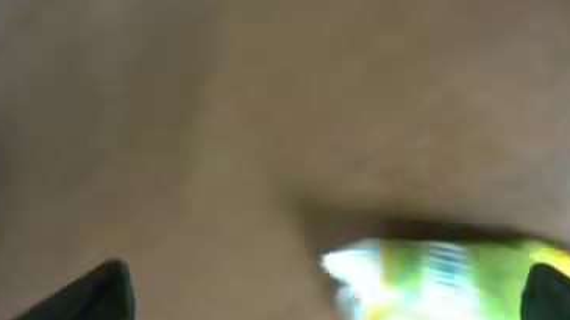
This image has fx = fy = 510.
relative position of the packet at (455, 295) wrt fingertips in gripper coords
Measure in centimeters. Roughly is fine. Answer: Travel 7 centimeters to the right, 13 centimeters down and 13 centimeters forward.
